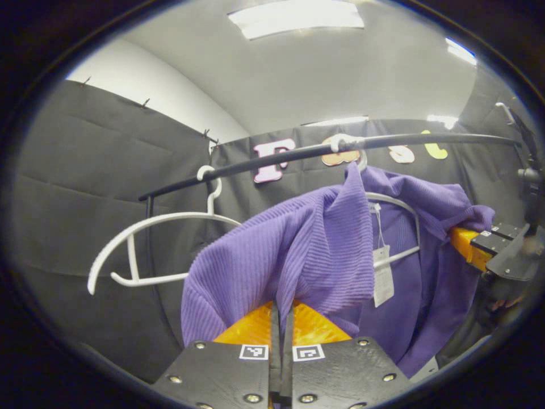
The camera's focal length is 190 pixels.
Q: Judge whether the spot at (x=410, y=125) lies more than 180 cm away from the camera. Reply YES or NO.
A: NO
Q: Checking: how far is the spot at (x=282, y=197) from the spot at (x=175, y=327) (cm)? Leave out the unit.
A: 101.3
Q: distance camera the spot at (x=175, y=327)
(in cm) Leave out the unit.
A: 63.0
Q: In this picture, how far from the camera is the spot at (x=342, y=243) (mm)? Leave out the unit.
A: 132
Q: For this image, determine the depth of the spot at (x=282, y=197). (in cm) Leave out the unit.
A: 98.6
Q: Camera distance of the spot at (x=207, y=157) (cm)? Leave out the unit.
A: 127.0
